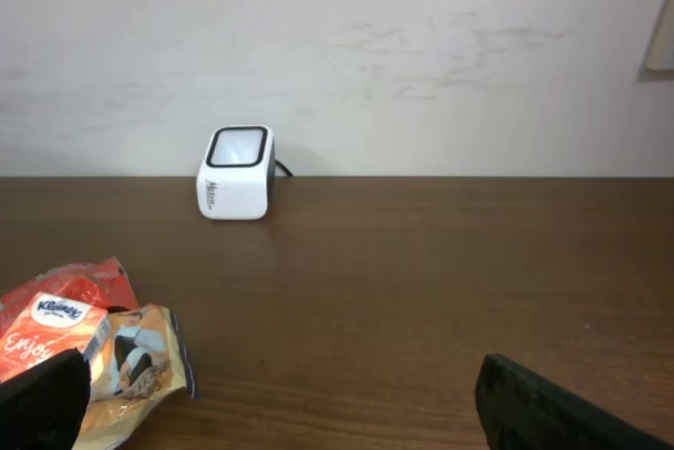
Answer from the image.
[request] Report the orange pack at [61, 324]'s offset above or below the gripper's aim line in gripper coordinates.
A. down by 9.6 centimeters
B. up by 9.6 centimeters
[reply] A
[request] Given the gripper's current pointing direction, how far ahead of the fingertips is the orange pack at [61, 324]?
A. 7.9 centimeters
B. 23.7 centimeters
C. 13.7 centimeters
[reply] C
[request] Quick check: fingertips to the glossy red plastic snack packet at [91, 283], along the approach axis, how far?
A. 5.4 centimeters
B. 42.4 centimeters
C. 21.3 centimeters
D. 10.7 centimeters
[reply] C
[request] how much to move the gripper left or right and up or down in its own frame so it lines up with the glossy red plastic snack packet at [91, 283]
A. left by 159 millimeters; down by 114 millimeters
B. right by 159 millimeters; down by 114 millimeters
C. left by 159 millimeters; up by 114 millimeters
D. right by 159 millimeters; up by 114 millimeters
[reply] A
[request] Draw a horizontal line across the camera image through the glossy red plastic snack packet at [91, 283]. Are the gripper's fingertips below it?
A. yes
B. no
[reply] A
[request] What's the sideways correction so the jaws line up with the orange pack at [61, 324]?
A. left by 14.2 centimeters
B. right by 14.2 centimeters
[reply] A
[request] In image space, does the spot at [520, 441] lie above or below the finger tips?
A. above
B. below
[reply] B
